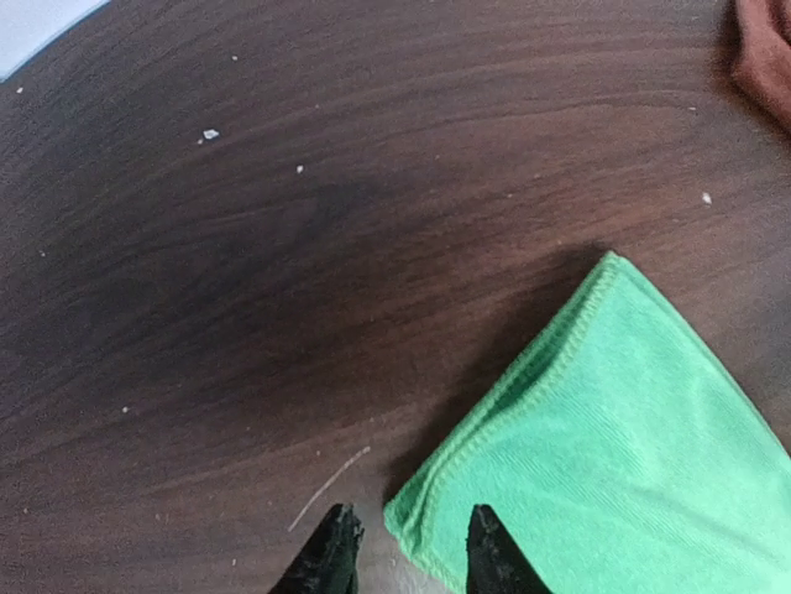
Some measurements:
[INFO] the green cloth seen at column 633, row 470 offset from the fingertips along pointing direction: 2 inches
